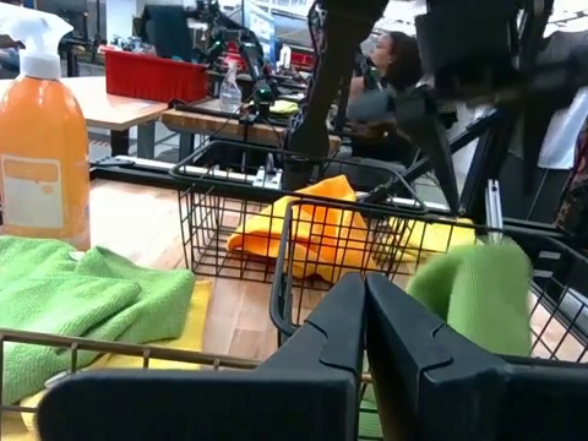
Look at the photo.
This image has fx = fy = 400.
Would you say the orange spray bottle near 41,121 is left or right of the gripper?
It's left for the orange spray bottle near 41,121.
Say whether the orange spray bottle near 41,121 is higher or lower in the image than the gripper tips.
The orange spray bottle near 41,121 is higher in the image.
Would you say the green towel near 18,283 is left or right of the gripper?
It's left for the green towel near 18,283.
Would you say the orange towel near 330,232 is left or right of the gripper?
It's left for the orange towel near 330,232.
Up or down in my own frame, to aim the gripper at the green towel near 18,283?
The gripper should go down.
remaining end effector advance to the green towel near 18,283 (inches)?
7.7 inches or so.
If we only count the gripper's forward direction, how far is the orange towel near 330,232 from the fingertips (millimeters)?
Looks like 372 millimeters.
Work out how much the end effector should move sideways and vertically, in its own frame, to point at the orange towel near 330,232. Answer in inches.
Shift 0.5 inches left and 4.9 inches down.
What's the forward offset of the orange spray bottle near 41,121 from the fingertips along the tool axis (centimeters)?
30.5 centimeters from the fingertips.
